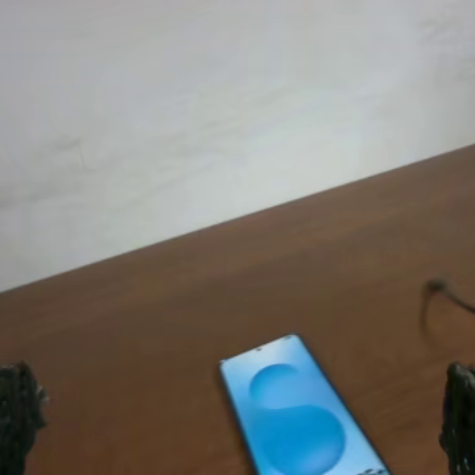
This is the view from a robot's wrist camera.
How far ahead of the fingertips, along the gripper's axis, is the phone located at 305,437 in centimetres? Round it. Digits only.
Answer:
13
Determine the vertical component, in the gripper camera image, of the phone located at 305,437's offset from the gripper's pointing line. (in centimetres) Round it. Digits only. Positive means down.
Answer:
+18
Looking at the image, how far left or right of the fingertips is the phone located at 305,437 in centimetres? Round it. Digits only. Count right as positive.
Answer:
+4
